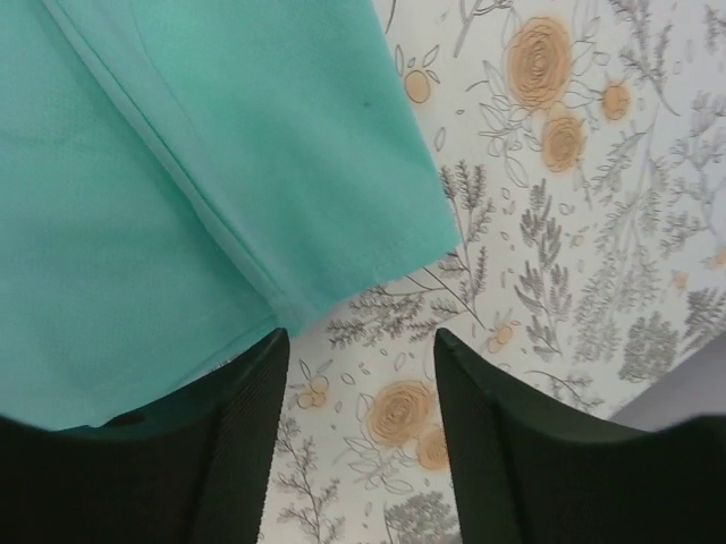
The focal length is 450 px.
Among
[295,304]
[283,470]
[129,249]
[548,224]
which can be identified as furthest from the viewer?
[548,224]

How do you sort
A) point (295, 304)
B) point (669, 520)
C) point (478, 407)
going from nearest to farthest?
point (669, 520) → point (478, 407) → point (295, 304)

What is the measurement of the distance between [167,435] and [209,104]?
127 millimetres

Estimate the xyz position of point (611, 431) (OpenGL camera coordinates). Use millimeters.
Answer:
(36, -22, -63)

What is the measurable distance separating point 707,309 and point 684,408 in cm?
8.1

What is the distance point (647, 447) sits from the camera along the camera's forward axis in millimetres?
42

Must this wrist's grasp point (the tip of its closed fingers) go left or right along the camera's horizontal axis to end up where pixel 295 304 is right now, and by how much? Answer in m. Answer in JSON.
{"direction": "left", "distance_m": 0.027}

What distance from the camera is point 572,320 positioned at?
0.875 ft

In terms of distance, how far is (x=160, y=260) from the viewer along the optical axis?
0.533ft

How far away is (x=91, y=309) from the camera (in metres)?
0.16

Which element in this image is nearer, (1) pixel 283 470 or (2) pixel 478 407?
(2) pixel 478 407

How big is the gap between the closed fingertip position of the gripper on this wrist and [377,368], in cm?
7.4

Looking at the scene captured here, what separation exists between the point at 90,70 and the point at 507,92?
165mm

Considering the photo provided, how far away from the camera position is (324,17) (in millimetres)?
160

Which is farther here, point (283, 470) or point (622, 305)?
point (622, 305)

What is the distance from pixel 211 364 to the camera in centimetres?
18.2

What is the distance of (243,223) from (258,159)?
25mm

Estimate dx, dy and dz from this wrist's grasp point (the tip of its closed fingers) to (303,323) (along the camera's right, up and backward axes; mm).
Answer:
(-24, -1, -43)

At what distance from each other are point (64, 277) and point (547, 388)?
259 millimetres

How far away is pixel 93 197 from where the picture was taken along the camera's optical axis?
14.8 centimetres

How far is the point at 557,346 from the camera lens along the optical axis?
0.27 metres

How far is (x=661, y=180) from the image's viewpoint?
263 millimetres

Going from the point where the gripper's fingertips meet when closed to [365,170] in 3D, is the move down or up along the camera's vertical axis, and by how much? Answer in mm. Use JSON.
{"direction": "up", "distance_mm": 63}

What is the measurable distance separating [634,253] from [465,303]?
12.6cm

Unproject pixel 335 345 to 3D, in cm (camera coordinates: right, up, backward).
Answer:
(-1.3, -3.1, -20.4)

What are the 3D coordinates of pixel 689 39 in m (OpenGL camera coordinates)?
(0.175, 0.128, -0.237)

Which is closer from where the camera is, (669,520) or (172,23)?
(669,520)
